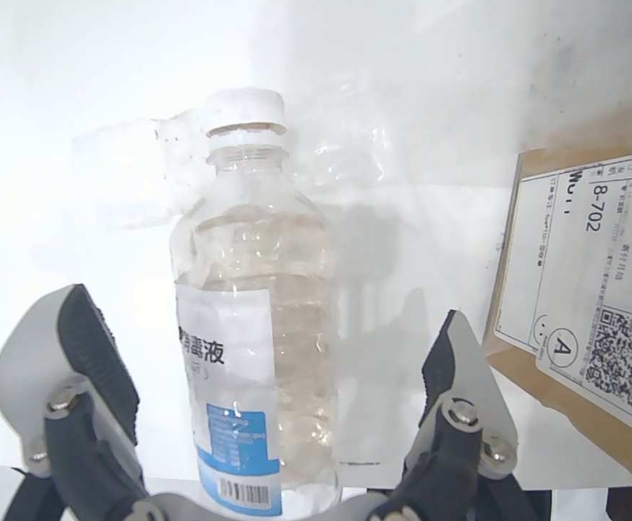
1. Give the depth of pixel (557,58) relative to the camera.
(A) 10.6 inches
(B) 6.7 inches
B
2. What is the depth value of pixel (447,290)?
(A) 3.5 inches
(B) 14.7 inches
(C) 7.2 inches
C
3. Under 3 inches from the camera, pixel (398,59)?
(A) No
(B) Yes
A
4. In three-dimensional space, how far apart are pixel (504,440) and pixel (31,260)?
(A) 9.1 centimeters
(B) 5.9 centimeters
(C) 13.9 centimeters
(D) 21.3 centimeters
D
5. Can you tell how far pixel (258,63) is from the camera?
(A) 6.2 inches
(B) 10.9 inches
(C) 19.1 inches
A
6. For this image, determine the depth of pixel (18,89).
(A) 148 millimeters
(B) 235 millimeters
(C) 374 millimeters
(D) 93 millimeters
A
